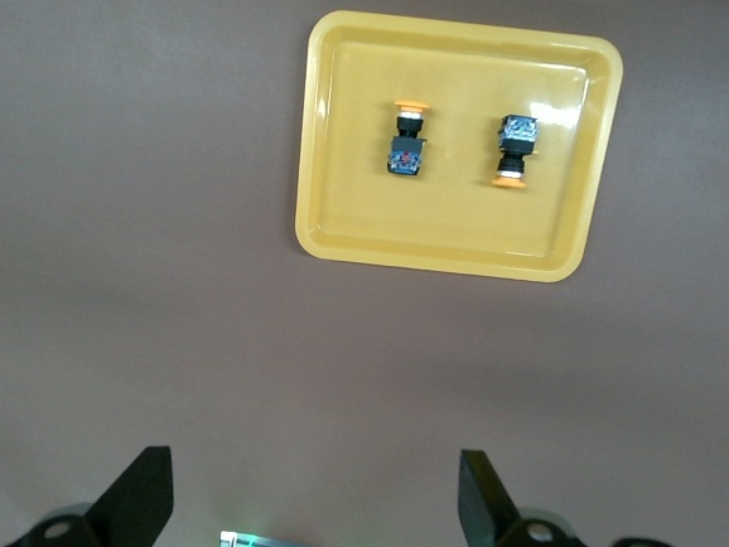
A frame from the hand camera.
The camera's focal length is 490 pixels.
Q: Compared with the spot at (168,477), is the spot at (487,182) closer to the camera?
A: No.
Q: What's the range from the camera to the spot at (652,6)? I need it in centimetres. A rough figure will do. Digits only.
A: 53
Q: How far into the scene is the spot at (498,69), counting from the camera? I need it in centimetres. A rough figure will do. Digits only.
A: 55
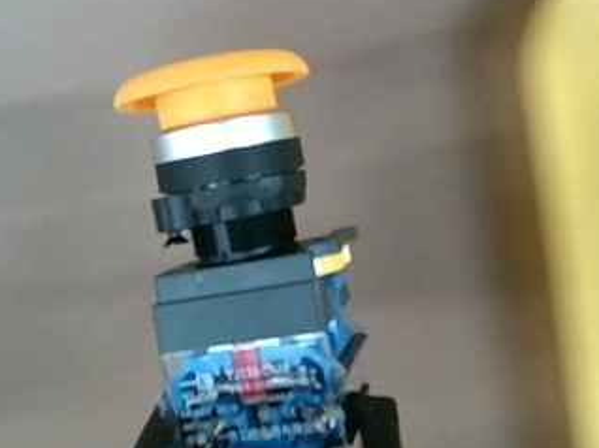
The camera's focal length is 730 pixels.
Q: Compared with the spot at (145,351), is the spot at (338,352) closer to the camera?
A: Yes.
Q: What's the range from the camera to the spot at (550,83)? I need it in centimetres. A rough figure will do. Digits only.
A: 22
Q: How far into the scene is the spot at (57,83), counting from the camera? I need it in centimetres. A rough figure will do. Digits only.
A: 23
